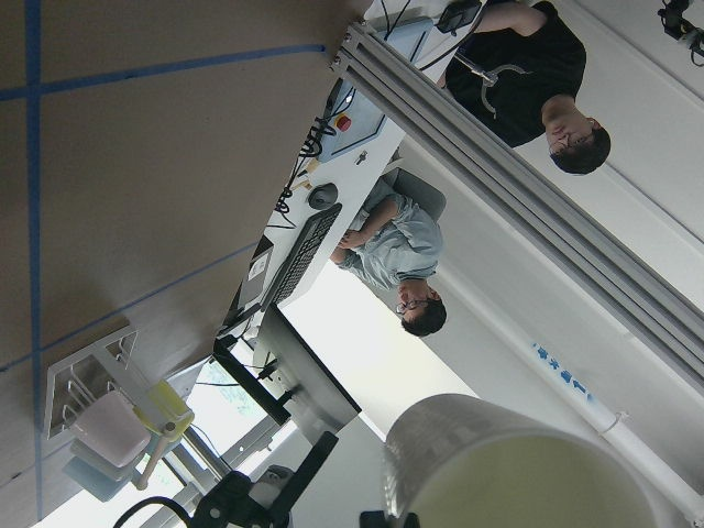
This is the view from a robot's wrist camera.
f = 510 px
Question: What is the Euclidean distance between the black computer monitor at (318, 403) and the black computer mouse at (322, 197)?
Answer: 49.9 centimetres.

